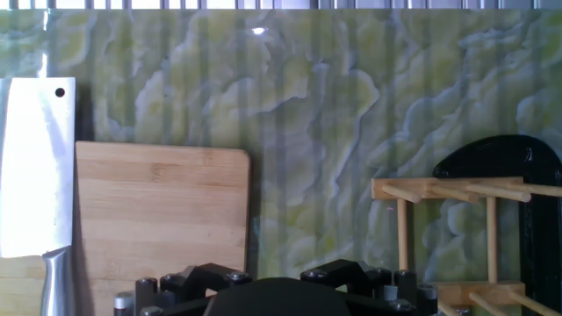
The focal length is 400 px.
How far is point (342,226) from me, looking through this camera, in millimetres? 426 mm
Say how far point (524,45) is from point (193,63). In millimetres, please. 357 mm
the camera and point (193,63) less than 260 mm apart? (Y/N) N
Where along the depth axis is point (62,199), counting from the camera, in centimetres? 40.3 cm
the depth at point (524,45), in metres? 0.430 m
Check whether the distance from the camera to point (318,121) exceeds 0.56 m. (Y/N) N
